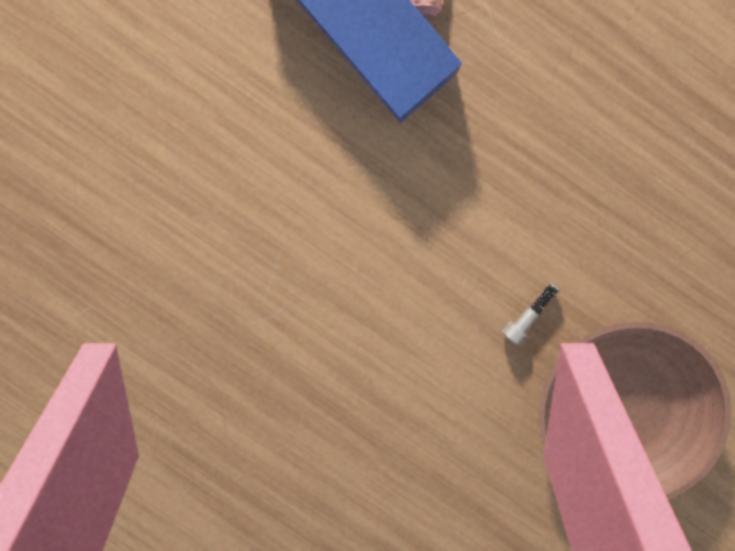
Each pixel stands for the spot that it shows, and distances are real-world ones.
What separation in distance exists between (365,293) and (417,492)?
11.2 centimetres

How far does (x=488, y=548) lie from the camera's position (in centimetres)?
39.3

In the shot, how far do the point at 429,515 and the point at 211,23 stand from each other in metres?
0.283

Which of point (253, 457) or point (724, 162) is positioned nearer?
point (724, 162)

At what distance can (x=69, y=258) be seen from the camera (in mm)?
387

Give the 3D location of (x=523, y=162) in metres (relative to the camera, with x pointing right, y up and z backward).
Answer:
(0.079, 0.057, -0.369)

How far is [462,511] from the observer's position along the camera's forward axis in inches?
15.41

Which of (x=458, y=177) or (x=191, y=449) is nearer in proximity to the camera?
(x=458, y=177)

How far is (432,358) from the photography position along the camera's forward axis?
15.07 inches

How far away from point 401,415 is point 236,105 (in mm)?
184

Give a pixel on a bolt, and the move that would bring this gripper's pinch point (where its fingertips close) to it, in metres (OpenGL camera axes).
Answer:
(528, 316), offset (0.086, -0.001, -0.252)

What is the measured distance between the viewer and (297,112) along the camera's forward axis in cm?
37.2

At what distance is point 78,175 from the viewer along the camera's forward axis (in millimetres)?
381

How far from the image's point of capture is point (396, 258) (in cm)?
37.8

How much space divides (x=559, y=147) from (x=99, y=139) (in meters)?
0.237

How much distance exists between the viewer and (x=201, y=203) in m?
0.380

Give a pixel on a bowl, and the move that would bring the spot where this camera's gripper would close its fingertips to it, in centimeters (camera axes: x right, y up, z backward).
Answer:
(662, 398), offset (15.7, -4.4, -25.9)

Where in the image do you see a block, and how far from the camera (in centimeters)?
(388, 49), 33.5 centimeters

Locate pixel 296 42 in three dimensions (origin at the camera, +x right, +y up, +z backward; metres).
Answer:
(-0.036, 0.118, -0.368)
